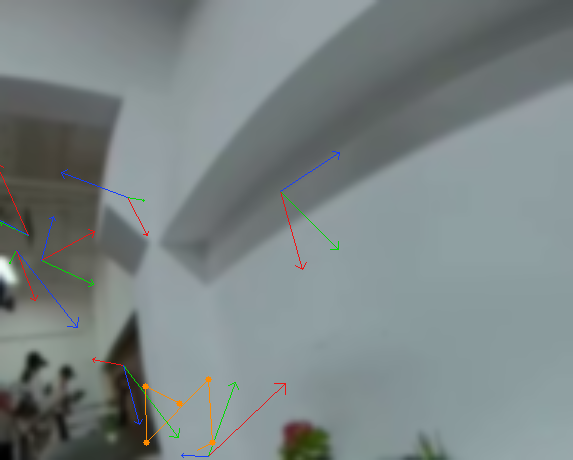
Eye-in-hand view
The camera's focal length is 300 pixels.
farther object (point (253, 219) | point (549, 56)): Point (253, 219).
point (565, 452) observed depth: 7.8 in.
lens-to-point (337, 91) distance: 22.9 in.
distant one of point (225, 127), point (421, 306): Point (225, 127).
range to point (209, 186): 33.9 in.
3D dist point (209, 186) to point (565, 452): 36.9 in.
